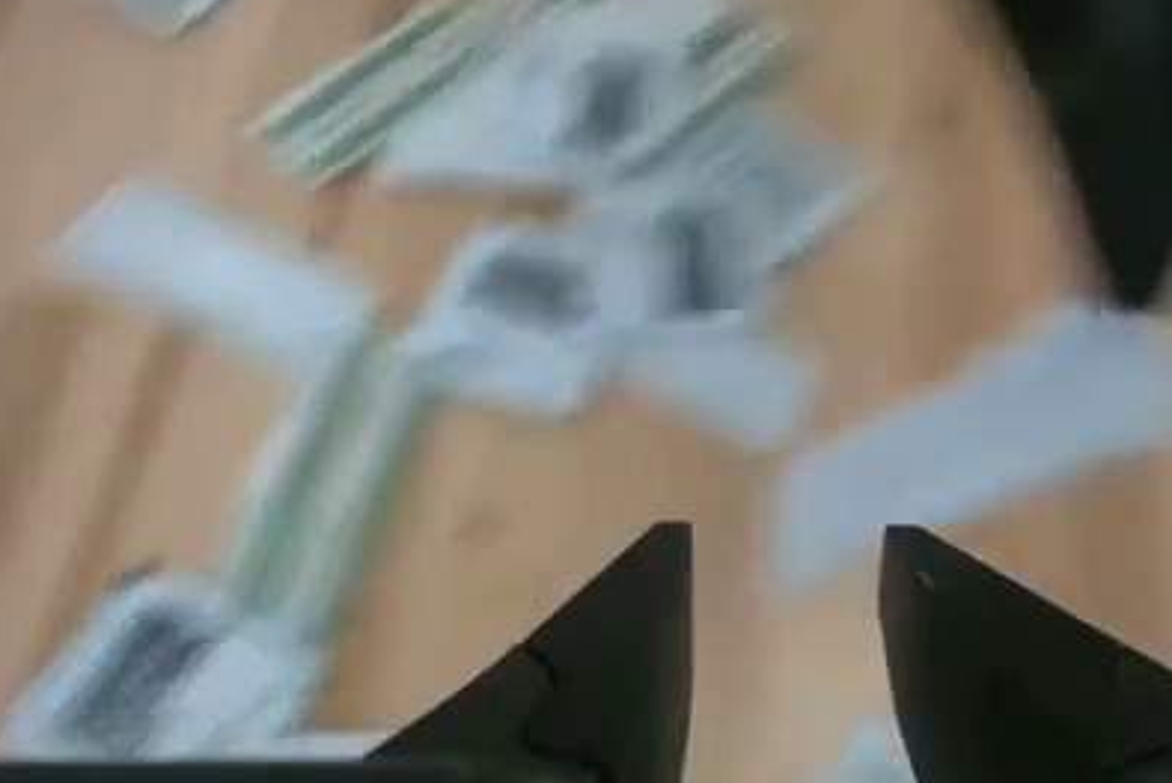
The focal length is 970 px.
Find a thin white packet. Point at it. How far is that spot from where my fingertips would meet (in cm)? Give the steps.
Where the fingertips would meet: pixel (801, 556), depth ≈ 10.9 cm
Thin white packet: pixel (156, 248), depth ≈ 27.7 cm
Ahead = object depth − fingertip depth = 27.7 − 10.9 = 16.8 cm
Right of the fingertips ≈ -17.0 cm
Down from the fingertips ≈ -6.0 cm
Straight-line distance = √(ahead² + right² + down²) = √(16.8² + (-17.0)² + (-6.0)²) = 24.6 cm
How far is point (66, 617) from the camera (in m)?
0.237
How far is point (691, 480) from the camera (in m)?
0.271
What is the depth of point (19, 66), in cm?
29.4
